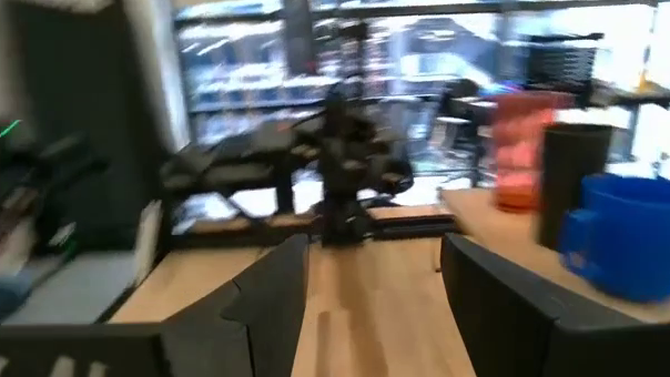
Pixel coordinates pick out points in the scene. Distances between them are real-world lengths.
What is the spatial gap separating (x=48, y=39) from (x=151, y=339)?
3.190 metres

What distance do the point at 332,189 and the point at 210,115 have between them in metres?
3.195

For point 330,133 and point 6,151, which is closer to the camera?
point 330,133

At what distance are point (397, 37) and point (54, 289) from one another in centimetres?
335.3

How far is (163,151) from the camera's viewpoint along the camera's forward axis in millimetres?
681

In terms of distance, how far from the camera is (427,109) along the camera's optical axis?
3560 millimetres

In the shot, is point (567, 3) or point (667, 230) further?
point (567, 3)

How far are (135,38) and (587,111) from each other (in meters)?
2.628

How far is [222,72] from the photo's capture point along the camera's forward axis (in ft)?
11.340

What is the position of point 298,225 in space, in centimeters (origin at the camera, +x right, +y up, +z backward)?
(-7.9, -8.2, -79.9)

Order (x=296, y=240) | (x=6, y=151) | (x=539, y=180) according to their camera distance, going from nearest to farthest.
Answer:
1. (x=296, y=240)
2. (x=539, y=180)
3. (x=6, y=151)

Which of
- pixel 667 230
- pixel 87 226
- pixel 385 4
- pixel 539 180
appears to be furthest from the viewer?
pixel 385 4

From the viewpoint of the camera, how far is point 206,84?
11.440ft

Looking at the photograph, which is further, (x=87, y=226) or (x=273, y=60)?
(x=273, y=60)

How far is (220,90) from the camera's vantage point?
11.504 feet

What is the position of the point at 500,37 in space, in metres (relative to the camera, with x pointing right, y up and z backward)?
(1.594, 1.455, -3.389)

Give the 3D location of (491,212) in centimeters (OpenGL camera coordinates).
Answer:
(22.1, -3.4, -50.0)

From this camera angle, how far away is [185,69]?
11.303ft

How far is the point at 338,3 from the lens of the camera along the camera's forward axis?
10.792 ft

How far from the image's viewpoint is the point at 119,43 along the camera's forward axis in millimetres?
613

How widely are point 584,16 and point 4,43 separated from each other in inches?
185.42

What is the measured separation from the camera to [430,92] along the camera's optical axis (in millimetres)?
3521

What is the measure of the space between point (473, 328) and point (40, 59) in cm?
311.0
